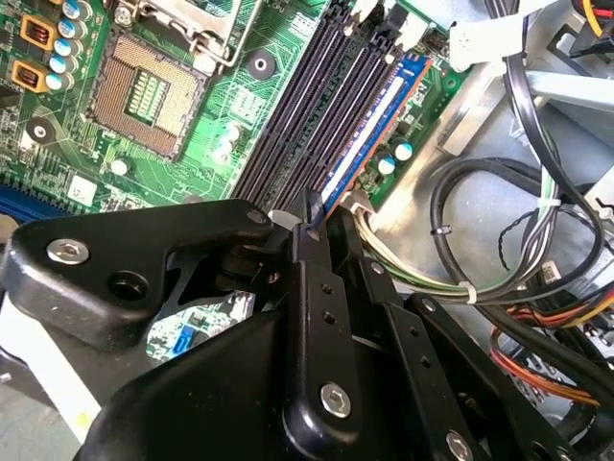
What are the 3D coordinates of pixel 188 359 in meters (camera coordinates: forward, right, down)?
(0.065, -0.020, 0.022)

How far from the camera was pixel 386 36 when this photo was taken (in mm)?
144

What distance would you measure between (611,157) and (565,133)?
0.028 m

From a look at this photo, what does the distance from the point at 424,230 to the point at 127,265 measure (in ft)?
0.547

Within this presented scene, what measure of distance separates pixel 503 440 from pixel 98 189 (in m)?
0.190

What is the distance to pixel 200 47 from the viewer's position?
0.507 feet

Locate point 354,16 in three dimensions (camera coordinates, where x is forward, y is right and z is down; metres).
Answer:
(0.143, 0.018, -0.081)

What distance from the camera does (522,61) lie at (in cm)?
13.5

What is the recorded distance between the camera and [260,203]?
0.609 feet

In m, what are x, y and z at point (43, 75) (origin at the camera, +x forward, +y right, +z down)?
(0.156, -0.109, -0.064)

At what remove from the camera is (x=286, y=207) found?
186 millimetres

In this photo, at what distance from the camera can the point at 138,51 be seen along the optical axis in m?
0.157

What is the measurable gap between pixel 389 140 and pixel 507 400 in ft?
0.395

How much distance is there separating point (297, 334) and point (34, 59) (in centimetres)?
16.7

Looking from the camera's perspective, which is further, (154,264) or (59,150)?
(59,150)

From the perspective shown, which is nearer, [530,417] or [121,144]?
[530,417]

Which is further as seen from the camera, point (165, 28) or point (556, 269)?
point (556, 269)

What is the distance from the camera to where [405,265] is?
157 millimetres

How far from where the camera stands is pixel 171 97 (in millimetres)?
166

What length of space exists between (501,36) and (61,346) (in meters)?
0.155

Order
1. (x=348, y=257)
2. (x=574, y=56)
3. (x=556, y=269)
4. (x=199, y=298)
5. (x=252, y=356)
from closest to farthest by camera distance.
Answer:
(x=252, y=356) < (x=199, y=298) < (x=348, y=257) < (x=574, y=56) < (x=556, y=269)

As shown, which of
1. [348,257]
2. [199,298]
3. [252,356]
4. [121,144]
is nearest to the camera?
[252,356]

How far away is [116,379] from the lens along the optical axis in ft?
0.209
